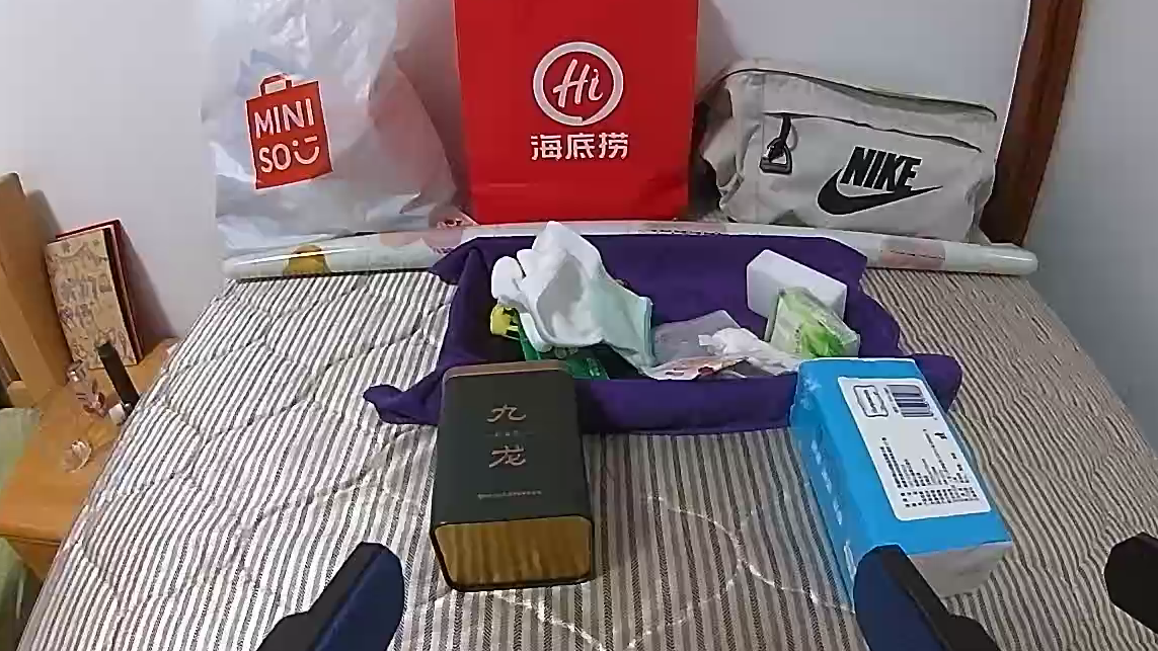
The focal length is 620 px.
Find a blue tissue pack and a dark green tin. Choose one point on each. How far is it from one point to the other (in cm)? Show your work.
Blue tissue pack: pixel (902, 459), depth ≈ 32.8 cm
Dark green tin: pixel (510, 470), depth ≈ 30.7 cm
Gap across the image ≈ 21.4 cm
Depth gap = 32.8 − 30.7 = 2.1 cm
Distance = √(gap across the image² + depth gap²) = √(21.4² + 2.1²) = 21.5 cm
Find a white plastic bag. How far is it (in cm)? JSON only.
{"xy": [304, 105], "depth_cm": 46.2}
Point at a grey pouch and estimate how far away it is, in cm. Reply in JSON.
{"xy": [853, 154], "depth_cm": 58.0}
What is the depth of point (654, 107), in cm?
56.6
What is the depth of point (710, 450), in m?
0.41
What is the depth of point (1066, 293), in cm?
68.9
